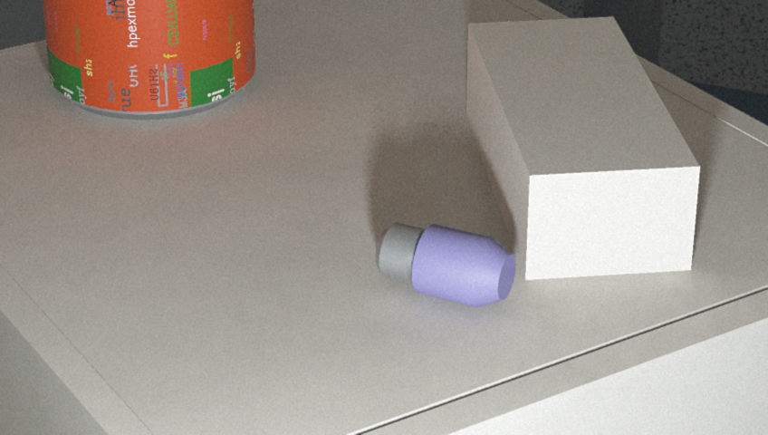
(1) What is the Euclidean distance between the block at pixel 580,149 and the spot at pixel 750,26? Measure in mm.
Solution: Just about 3787 mm.
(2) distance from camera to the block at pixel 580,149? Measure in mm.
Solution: I'd say 571 mm.
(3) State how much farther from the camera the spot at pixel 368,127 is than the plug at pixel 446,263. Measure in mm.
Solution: 115 mm.
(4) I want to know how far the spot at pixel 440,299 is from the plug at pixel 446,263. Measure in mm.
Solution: roughly 17 mm
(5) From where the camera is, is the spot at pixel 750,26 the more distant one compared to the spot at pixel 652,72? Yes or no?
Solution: Yes
